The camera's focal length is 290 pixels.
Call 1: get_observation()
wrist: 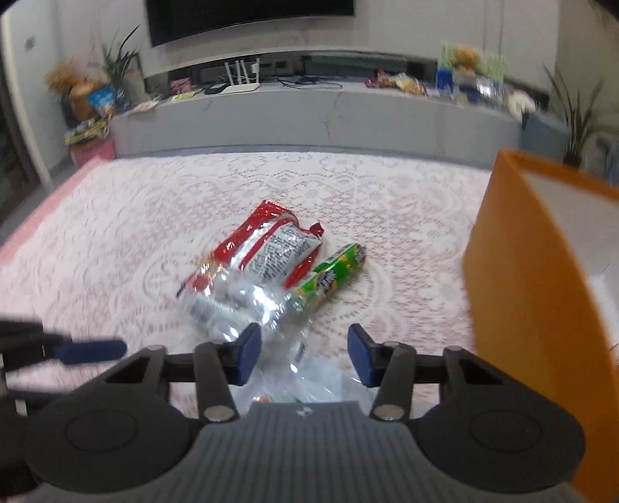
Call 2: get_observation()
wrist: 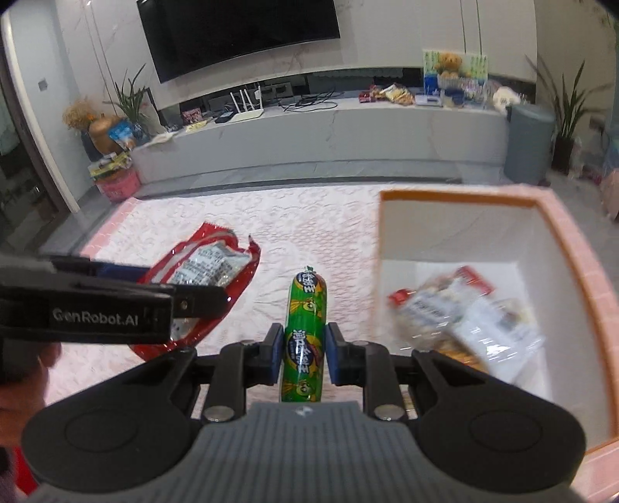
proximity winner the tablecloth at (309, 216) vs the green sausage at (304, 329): The green sausage.
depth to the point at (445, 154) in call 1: 1283 mm.
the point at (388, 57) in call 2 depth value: 1287 mm.
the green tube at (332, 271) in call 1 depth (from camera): 218 mm.
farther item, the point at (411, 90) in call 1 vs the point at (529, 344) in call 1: The point at (411, 90) in call 1.
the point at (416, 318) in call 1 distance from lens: 208 mm.
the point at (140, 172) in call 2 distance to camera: 1894 mm.
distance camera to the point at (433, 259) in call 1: 251 mm.
